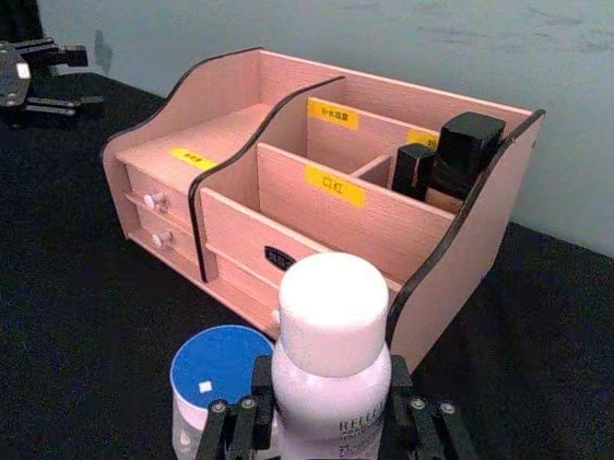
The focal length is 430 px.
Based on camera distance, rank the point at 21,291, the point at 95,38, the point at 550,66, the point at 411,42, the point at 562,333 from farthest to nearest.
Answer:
the point at 95,38
the point at 411,42
the point at 550,66
the point at 21,291
the point at 562,333

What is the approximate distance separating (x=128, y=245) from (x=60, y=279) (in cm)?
6.2

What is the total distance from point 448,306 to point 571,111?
0.709 feet

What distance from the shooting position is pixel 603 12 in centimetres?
32.4

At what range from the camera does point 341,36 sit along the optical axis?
474mm

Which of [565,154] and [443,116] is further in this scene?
[565,154]

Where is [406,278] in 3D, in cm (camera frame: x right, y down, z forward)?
(6.6, 3.2, 28.3)

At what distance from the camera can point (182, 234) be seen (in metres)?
0.349

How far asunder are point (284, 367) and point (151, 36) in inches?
27.36

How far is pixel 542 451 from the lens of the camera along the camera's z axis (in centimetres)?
23.9

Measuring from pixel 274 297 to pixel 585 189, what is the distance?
299 mm

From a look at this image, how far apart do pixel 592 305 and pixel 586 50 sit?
0.203 meters

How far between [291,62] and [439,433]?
0.365 m

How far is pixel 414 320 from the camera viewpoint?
23.3 centimetres

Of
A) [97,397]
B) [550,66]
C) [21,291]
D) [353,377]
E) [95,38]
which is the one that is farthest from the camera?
[95,38]

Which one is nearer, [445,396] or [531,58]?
[445,396]

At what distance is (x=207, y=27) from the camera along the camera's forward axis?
1.965 feet

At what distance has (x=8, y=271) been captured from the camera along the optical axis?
358 mm

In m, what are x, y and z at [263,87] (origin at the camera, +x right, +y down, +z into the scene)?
(-0.045, -0.148, 0.452)

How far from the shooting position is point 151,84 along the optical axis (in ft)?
2.447

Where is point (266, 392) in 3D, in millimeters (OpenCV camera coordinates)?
(-14, 55, 143)

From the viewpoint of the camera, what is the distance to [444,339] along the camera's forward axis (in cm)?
30.5

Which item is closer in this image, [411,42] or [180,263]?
[180,263]
